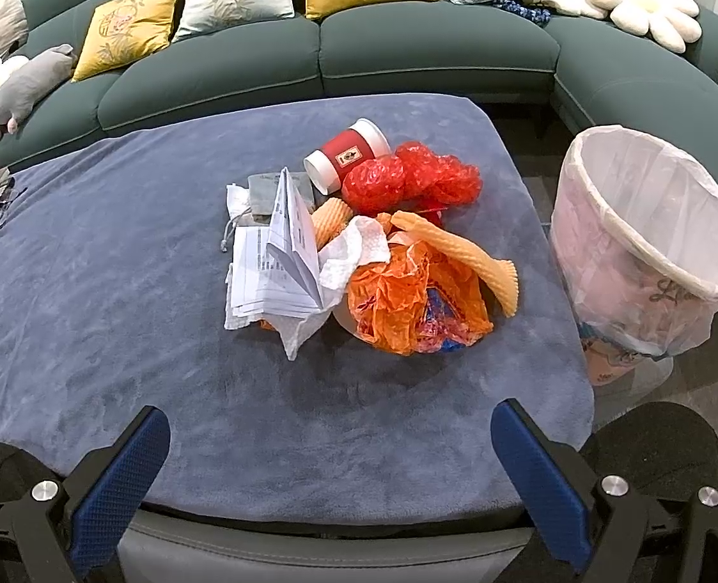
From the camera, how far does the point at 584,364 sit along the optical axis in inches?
12.35

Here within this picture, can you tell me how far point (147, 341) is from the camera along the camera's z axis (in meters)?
0.358

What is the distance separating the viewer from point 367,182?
37.3 cm

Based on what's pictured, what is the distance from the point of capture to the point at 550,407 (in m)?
0.293

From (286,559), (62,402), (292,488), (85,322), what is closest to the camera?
(286,559)

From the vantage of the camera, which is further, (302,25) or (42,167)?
(302,25)

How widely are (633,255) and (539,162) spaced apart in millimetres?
1002

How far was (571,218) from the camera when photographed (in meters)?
0.355

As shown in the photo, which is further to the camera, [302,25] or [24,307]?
[302,25]

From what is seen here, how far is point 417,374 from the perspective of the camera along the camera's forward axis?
12.67 inches

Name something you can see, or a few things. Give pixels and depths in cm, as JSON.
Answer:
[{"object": "orange plastic bag", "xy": [407, 303], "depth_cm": 27.6}, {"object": "blue-grey cloth", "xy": [101, 289], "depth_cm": 40.3}, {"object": "green sofa", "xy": [389, 54], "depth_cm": 90.3}, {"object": "white-lined bin", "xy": [652, 233], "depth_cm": 42.7}, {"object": "red paper cup", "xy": [348, 152], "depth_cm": 42.1}]

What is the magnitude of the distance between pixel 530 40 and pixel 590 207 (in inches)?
35.49

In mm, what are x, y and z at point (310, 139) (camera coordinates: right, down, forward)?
(-67, -217, 532)

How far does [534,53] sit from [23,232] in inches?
50.41

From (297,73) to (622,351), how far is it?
38.28 inches

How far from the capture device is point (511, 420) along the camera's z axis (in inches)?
4.00

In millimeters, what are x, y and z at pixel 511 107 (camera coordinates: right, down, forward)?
(557, -653, 1232)

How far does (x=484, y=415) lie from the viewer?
296 mm
